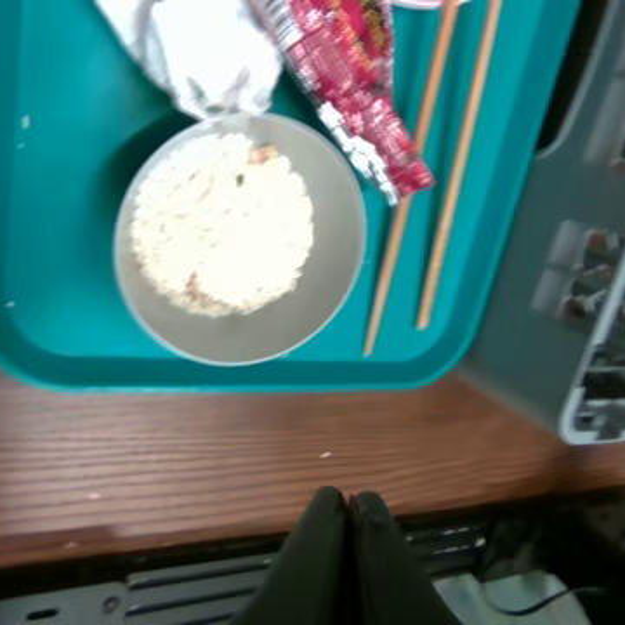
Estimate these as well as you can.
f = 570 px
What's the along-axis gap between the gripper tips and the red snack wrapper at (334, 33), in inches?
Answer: About 8.7 in
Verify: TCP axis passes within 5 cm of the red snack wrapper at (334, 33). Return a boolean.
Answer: False
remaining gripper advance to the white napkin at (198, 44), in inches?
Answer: About 7.7 in
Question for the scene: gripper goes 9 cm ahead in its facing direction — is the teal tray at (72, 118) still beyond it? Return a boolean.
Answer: True
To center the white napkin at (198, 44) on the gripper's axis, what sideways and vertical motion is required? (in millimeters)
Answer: Left: 65 mm, up: 70 mm
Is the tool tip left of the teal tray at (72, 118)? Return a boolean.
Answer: False
